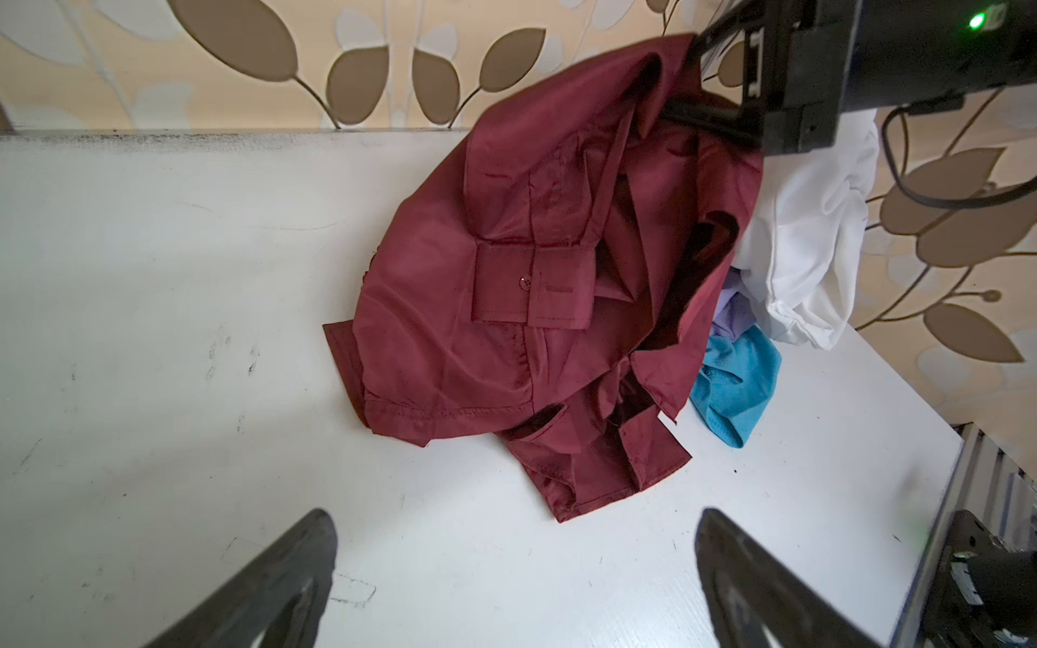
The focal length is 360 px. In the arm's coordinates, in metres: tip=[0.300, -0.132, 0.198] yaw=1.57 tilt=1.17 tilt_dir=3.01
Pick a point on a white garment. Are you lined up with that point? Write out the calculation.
White garment: at (797, 255)
Where the gripper would land if it went straight down: (427, 594)
Error right in the image ~ 0.279 m
Error up in the image ~ 0.228 m
Image right, in the arm's axes = (cos(yaw), sin(yaw)) = (cos(1.57), sin(1.57)) = (0.001, 1.000)
Image up, in the arm's axes = (-sin(yaw), cos(yaw)) = (-1.000, 0.001)
Move = error right * image right + error up * image up = 0.279 * (0.001, 1.000) + 0.228 * (-1.000, 0.001) = (-0.228, 0.279) m
New position = tip + move = (0.300, -0.132) + (-0.228, 0.279) = (0.072, 0.147) m
Length of the move = sqrt((-0.228)**2 + 0.279**2) = 0.360 m
Lined up (within 0.02 m)? 0.360 >= 0.02, so no
